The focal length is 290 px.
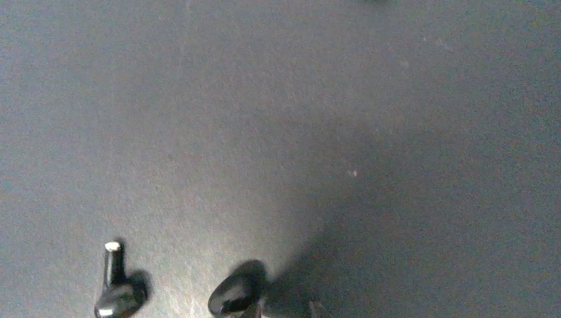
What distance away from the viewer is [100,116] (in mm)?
132

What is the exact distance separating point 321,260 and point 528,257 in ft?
0.23

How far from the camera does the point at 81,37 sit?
13.7 cm

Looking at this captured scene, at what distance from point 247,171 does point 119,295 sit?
0.07 meters

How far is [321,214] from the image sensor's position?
111 mm

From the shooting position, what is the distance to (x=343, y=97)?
0.368 ft

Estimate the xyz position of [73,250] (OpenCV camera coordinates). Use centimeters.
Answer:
(-9.4, 4.2, 13.1)

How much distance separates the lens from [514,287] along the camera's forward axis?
98 millimetres

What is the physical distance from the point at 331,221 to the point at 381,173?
0.03 metres

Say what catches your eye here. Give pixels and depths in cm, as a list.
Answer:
- stem (116, 291): 11.5 cm

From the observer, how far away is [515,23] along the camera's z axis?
0.335ft

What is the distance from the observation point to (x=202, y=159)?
0.399ft

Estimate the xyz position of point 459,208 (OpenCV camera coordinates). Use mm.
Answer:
(66, 17, 102)

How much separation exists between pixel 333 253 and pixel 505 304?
6.1cm

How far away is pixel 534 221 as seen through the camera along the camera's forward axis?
0.10m
